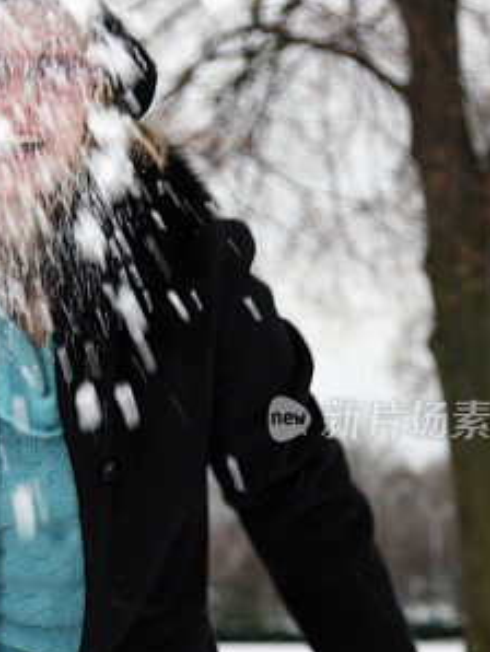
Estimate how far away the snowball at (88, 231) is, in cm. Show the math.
Edges: (83, 204), (96, 265)
True size ≈ 8.0 cm
Apparent size = sqrt((96 - 83)^2 + (265 - 204)^2) = 62 px
Focal length ≈ 1450 px
Depth = focal length * true size / apparent size = 1450 * 8.0 / 62 = 187.1 cm
